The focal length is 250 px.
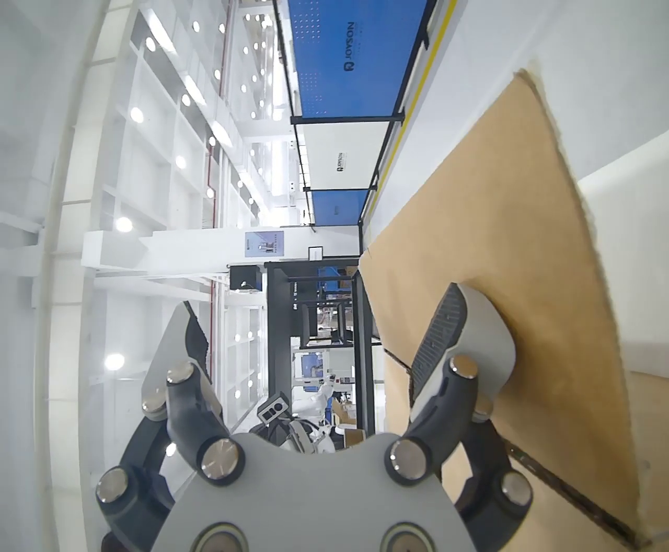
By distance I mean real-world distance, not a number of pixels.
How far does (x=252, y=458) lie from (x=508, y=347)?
0.268 feet

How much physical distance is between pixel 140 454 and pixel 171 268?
4.544 metres

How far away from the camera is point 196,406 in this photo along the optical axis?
0.072 meters

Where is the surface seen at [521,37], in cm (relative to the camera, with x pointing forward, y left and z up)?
(95.5, -87.2, 106.7)

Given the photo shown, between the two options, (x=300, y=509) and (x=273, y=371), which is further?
(x=273, y=371)

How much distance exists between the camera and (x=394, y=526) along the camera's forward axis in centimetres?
5.0

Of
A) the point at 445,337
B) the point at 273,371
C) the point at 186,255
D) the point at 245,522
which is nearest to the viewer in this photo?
the point at 245,522

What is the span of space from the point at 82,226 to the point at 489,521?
4.135 meters

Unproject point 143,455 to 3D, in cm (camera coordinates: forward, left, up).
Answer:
(7.1, 5.1, -5.0)

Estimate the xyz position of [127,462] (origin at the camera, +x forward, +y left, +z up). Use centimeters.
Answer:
(7.0, 5.5, -5.2)

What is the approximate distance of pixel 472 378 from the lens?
2.85 inches

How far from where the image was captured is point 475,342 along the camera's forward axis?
3.13 inches

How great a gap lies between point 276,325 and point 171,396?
82.2cm

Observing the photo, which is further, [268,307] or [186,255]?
[186,255]

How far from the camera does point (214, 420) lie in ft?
0.234

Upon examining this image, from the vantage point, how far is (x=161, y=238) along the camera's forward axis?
3.956m

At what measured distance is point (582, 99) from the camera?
70.8cm

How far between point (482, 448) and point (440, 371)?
1.08 inches

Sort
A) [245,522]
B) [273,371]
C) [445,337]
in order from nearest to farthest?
1. [245,522]
2. [445,337]
3. [273,371]

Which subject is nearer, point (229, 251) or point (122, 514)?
point (122, 514)

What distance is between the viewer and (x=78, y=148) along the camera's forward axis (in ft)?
9.578

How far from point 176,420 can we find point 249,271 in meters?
4.209

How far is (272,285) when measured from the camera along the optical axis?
875mm
